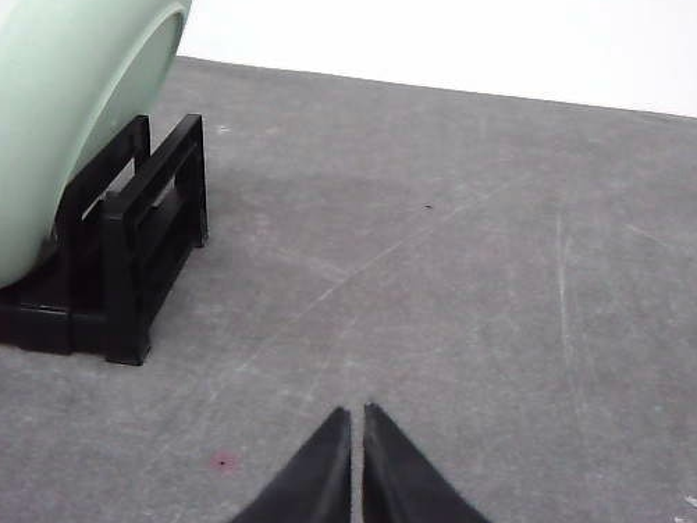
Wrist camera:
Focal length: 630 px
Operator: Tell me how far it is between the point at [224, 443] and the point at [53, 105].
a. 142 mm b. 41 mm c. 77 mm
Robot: a
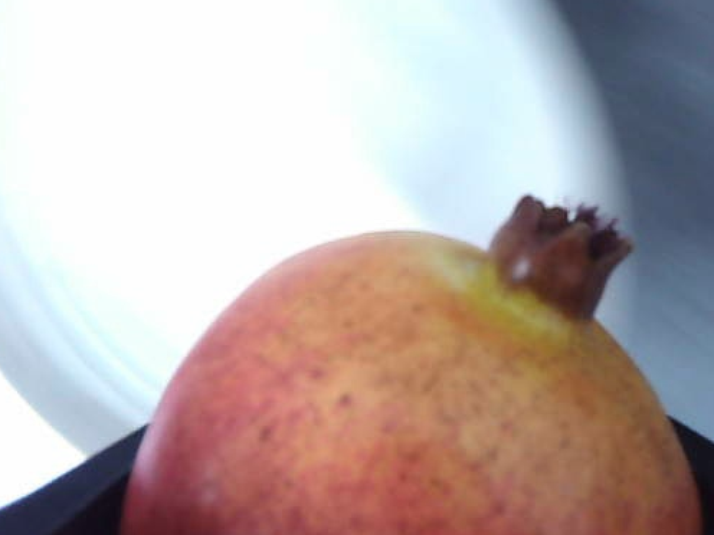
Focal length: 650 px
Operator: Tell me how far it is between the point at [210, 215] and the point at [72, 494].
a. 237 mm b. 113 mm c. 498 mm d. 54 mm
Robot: b
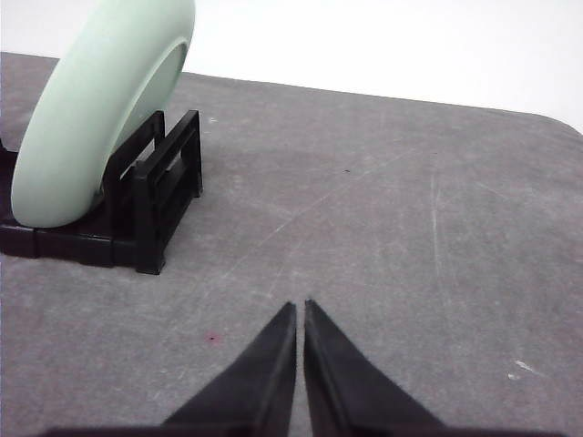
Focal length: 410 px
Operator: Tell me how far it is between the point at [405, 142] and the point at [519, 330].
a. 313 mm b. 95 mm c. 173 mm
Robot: a
